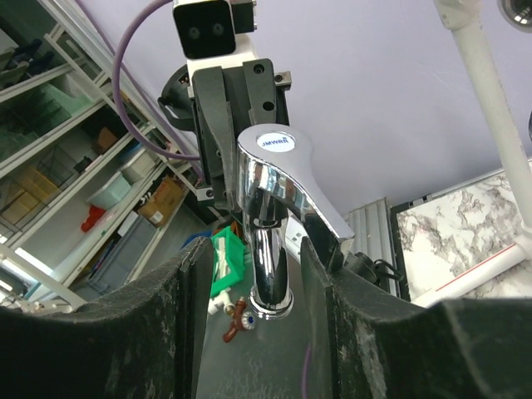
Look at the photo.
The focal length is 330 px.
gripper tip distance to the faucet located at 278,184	1.8 in
